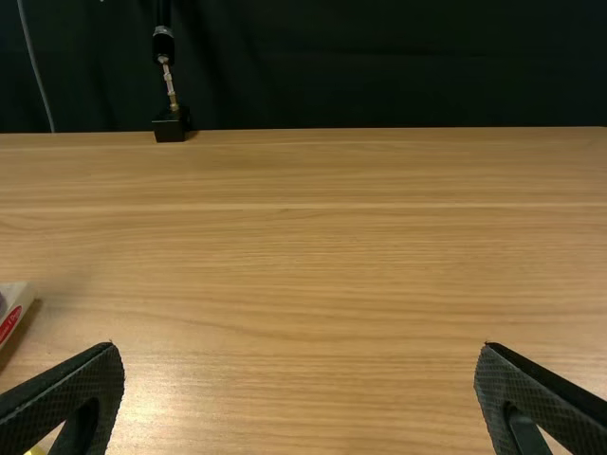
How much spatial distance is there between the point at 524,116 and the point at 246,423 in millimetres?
689

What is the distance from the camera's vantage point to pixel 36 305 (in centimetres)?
30.7

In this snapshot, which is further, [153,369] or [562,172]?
[562,172]

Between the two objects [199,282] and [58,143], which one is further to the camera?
[58,143]

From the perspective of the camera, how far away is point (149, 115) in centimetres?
72.5

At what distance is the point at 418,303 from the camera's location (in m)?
0.296

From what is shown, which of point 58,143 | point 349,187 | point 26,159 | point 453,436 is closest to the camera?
point 453,436

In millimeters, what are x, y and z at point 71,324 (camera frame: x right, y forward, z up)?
(-180, 290, -76)

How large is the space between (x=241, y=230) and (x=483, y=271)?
23.3cm

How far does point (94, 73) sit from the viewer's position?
0.691 meters

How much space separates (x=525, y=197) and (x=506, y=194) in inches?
0.78

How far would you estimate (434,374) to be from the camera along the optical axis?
0.806ft

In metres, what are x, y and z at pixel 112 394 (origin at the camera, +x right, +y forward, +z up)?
(-0.046, 0.091, -0.041)

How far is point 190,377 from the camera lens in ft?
0.818

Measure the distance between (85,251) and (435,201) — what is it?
37.5 cm

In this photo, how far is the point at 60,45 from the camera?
669mm

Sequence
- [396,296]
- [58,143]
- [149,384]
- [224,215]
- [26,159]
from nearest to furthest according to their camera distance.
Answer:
1. [149,384]
2. [396,296]
3. [224,215]
4. [26,159]
5. [58,143]

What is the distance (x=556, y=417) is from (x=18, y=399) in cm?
9.5

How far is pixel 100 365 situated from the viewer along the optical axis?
0.085 meters

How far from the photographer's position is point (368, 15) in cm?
59.3

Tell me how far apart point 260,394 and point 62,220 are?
31.8 centimetres

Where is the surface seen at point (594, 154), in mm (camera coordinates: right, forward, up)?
(410, 503, 104)

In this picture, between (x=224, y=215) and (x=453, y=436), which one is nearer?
(x=453, y=436)
